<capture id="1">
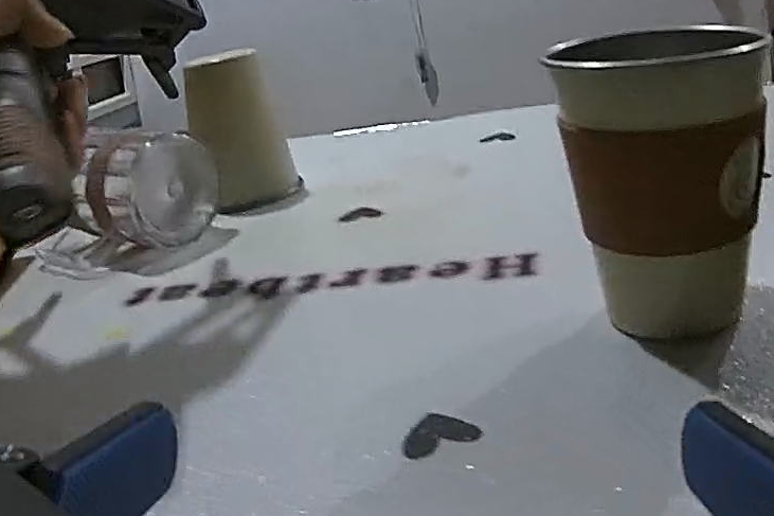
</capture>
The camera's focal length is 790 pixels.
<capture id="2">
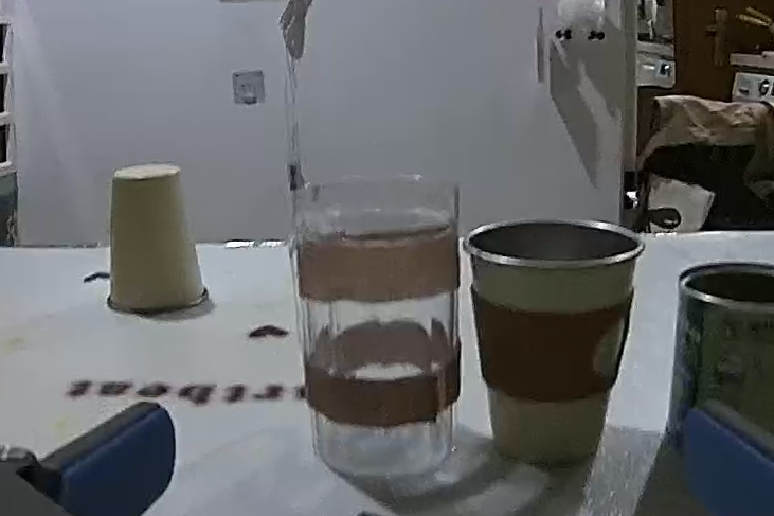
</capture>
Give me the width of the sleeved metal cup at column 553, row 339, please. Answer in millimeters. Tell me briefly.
I'd estimate 66 mm.
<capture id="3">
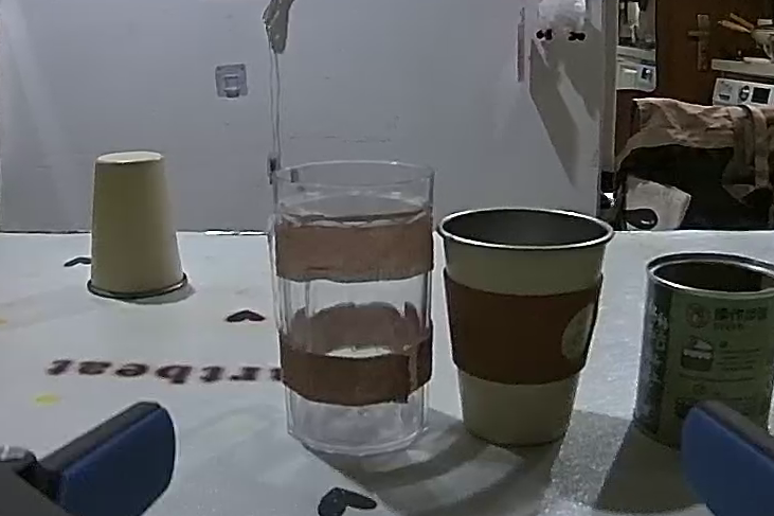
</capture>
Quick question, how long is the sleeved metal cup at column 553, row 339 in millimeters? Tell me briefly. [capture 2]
120 mm.
